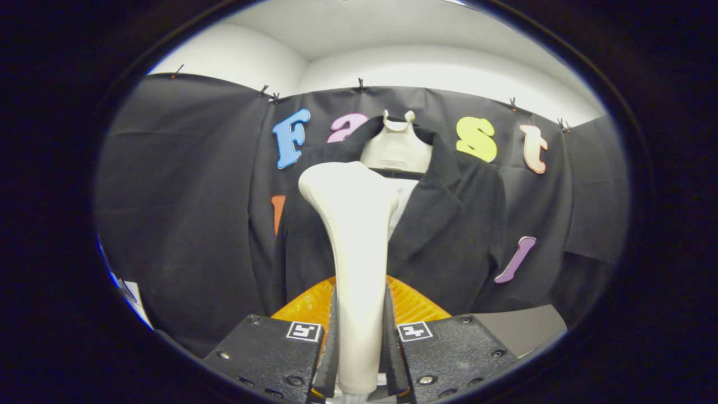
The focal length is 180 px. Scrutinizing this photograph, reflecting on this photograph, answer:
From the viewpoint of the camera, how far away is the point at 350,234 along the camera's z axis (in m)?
0.12

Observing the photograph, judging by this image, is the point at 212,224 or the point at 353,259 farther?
the point at 212,224

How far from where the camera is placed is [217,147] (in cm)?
59.3

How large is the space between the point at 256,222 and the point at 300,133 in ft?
1.89

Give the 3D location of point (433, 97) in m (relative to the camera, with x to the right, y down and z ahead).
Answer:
(0.327, -0.580, 0.660)

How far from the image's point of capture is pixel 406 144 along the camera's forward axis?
0.28 metres

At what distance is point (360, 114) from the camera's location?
29.27 inches

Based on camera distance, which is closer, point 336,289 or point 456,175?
point 336,289

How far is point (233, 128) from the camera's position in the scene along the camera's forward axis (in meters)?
0.65

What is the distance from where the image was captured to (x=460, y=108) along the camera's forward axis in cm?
62.6

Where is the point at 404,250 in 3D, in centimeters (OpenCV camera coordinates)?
(5.3, 7.0, 22.9)

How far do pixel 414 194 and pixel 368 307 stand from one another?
193 mm

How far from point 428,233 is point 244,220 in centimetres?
88.6

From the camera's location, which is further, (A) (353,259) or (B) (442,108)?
(B) (442,108)

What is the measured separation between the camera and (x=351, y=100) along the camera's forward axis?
2.510ft

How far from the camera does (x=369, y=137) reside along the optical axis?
29.1 centimetres
